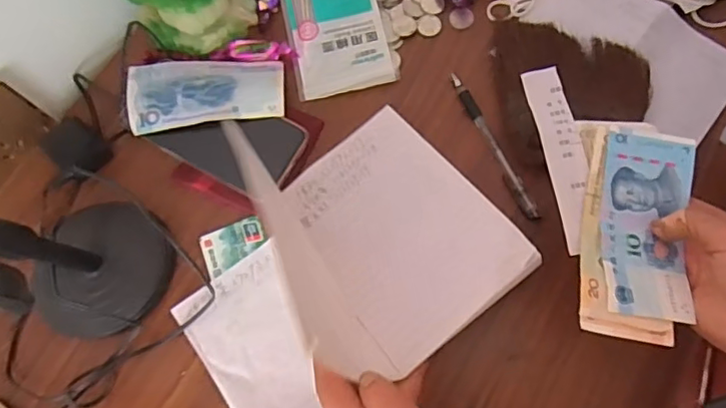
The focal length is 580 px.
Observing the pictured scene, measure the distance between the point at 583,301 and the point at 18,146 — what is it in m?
0.50

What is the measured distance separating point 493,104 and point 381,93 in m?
0.11

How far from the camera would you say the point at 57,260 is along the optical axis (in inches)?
18.60

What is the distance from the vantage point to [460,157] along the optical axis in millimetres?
521

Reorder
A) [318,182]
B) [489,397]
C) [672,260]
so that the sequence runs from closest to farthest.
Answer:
[672,260] → [489,397] → [318,182]

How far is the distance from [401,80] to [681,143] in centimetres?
26.2

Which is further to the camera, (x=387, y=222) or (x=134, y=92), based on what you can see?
(x=134, y=92)

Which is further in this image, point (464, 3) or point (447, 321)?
point (464, 3)

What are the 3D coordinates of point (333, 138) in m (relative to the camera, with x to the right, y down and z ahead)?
(-0.025, -0.062, 0.554)

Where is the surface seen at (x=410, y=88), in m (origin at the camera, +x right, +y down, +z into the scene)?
(0.047, -0.111, 0.548)

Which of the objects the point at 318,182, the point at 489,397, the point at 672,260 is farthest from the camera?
the point at 318,182

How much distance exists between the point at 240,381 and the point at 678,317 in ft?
1.11

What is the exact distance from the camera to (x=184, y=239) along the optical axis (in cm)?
55.0

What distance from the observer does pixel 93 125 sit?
1.917 ft

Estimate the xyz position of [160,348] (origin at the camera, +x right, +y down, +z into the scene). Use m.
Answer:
(-0.160, 0.116, 0.519)

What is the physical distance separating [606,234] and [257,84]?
1.119 ft

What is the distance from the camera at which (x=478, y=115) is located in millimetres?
525

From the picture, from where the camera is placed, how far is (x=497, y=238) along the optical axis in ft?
1.48

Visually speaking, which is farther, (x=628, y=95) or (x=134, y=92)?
(x=134, y=92)

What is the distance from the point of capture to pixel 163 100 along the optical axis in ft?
1.83

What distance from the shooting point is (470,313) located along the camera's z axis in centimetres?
44.2

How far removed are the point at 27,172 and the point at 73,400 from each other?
0.703ft

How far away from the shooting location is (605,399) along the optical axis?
451 mm
